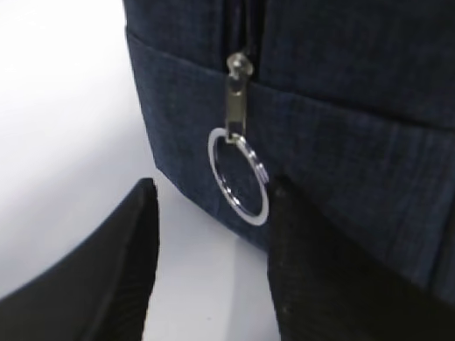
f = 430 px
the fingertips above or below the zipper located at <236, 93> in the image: below
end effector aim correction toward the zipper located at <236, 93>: 0.7 cm to the right, 3.2 cm up
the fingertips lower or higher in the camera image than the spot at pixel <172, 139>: lower
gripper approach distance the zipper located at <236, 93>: 0.5 cm
